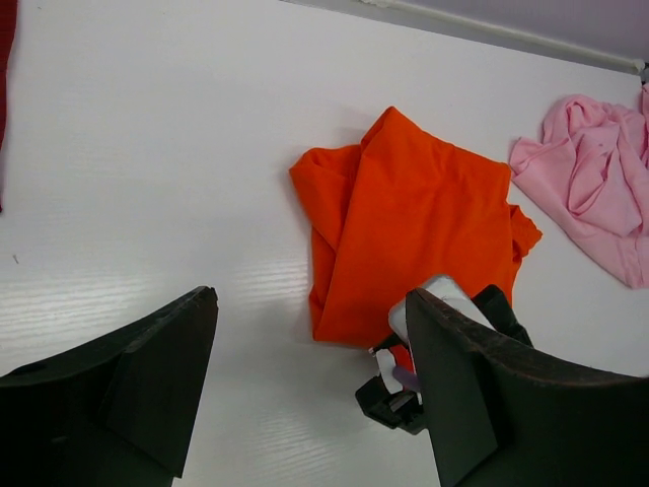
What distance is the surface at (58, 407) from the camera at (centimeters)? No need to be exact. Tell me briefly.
From where the picture was taken, the surface at (58, 407) is about 6 cm away.
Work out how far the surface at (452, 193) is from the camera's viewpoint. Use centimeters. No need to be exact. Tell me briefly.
Looking through the camera, the surface at (452, 193) is about 40 cm away.
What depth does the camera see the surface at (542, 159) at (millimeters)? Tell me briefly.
The z-distance from the camera to the surface at (542, 159) is 484 mm.
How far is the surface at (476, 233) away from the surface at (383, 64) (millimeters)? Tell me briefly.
From the surface at (476, 233) to the surface at (383, 64) it is 204 mm.
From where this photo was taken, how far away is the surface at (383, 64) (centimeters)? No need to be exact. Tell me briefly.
The surface at (383, 64) has a depth from the camera of 42 cm.
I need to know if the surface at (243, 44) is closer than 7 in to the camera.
No
